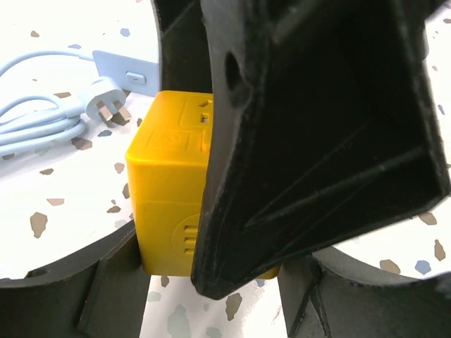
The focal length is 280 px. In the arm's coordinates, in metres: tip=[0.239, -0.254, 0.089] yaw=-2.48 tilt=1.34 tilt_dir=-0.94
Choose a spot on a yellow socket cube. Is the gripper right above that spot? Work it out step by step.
Yellow socket cube: pixel (169, 190)
Where the gripper would land: (206, 248)
Gap right in the picture: about -0.019 m
Gap up in the picture: about -0.013 m (measured parallel to the ground, though from here the point appears above the landing spot)
Picture right, in the arm's axes = (cos(yaw), sin(yaw)) = (cos(-2.48), sin(-2.48)) = (-0.789, -0.614)
Picture up, in the arm's axes = (-sin(yaw), cos(yaw)) = (0.614, -0.789)
Move = gap right * picture right + gap up * picture up = -0.019 * (-0.789, -0.614) + (-0.013) * (0.614, -0.789) = (0.007, 0.022) m
Goal = tip + move = (0.239, -0.254) + (0.007, 0.022) = (0.246, -0.232) m
Distance to move = sqrt(0.007^2 + 0.022^2) = 0.023 m
Lined up (within 0.02 m)? 0.023 >= 0.02, so no
